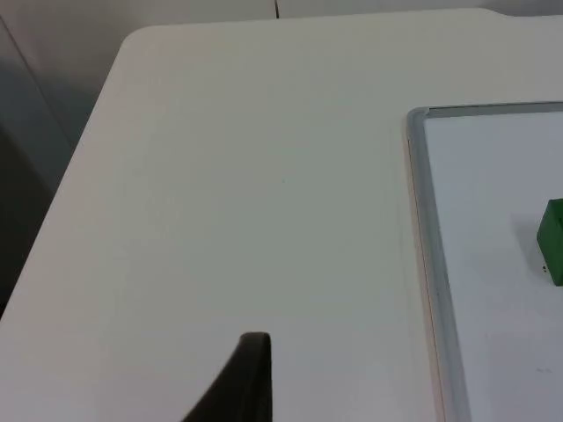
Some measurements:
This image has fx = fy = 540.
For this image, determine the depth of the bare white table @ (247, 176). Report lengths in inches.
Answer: 21.2
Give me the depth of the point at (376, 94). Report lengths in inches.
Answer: 23.7
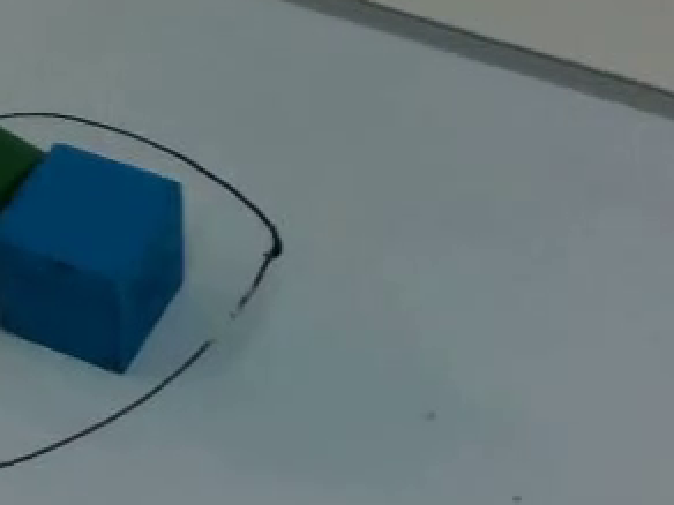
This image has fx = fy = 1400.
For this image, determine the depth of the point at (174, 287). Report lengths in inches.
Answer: 19.7
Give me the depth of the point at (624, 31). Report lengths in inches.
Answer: 25.4
